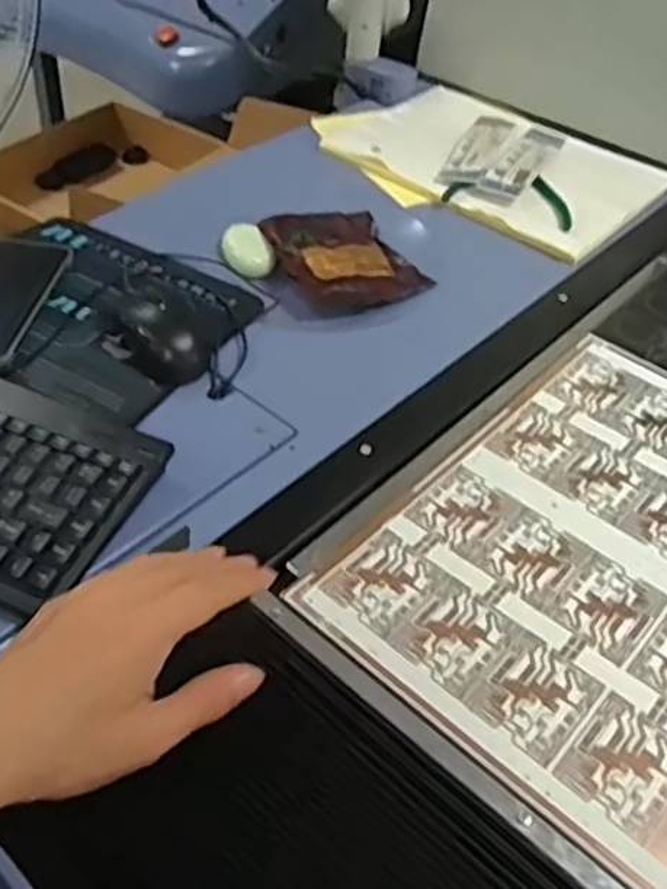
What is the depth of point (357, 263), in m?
0.77
